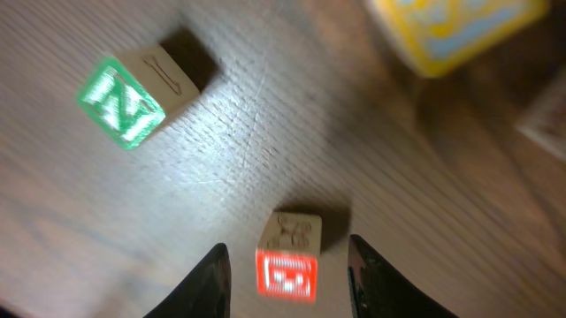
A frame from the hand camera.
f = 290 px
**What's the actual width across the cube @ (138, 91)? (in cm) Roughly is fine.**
4 cm

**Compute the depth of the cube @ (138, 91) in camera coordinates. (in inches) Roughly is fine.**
4 in

